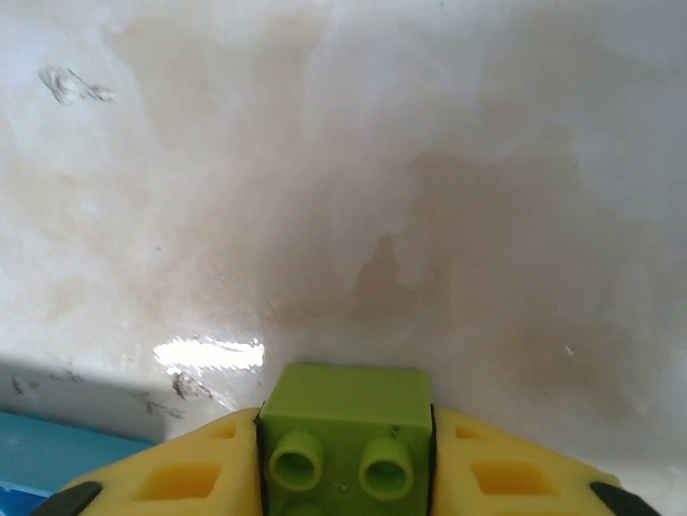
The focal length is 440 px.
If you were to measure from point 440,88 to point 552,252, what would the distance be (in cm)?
3.8

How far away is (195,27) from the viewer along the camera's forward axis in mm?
87

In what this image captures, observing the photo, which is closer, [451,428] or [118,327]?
[451,428]

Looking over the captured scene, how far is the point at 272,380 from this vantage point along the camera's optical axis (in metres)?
0.102

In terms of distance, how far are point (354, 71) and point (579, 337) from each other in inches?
2.72

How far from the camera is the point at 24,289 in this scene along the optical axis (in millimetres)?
108

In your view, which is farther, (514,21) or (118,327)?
(118,327)

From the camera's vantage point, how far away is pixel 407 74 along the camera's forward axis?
83mm

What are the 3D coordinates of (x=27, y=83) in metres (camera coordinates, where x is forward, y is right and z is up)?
(0.095, -0.068, 0.037)

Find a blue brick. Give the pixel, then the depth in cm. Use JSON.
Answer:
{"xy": [35, 465], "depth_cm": 9.7}

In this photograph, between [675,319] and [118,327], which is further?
[118,327]

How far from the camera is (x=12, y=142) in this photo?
0.099 metres

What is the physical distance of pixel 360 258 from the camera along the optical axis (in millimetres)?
92

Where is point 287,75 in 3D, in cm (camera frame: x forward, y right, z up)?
(8.6, -1.1, 3.5)

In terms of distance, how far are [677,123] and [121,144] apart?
0.108m

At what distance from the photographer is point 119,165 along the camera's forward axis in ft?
0.314

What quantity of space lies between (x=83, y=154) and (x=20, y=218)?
24mm

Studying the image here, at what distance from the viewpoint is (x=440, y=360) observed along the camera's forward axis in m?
0.095

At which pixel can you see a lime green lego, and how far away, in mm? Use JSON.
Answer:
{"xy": [346, 412], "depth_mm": 82}
